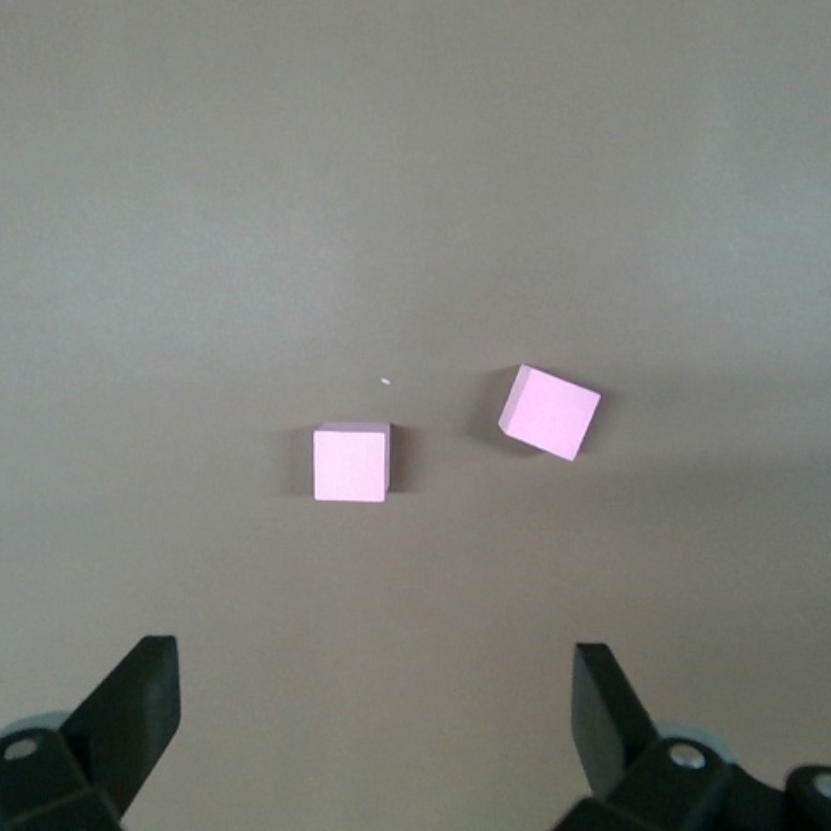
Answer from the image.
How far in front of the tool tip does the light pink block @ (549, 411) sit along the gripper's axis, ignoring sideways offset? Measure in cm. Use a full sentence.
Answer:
For the fingertips to be even with the light pink block @ (549, 411), the arm must advance 39.7 centimetres.
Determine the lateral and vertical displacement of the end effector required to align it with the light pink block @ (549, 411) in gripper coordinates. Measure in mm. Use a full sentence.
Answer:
In gripper coordinates, pointing the fingers straight at the light pink block @ (549, 411) calls for a shift of 118 millimetres to the right and 37 millimetres up.
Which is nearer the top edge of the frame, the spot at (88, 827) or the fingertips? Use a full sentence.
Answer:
The fingertips are closer to the top edge than the spot at (88, 827).
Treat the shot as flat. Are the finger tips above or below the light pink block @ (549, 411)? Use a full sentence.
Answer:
The finger tips appear below the light pink block @ (549, 411) in the shot.
